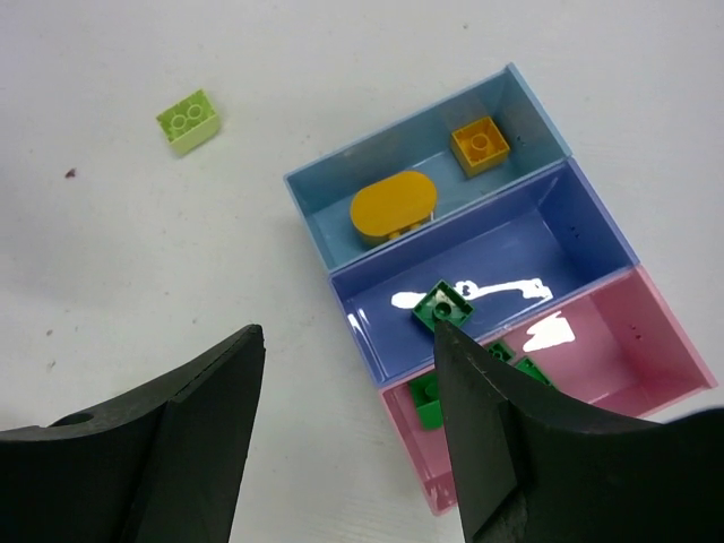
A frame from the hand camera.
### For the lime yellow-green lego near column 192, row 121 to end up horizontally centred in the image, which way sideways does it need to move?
Right

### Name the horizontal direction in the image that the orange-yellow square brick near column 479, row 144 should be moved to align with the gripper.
Left

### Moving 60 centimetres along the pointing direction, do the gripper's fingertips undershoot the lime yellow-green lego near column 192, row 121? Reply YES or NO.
NO

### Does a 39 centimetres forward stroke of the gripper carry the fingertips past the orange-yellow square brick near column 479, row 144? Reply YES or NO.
YES

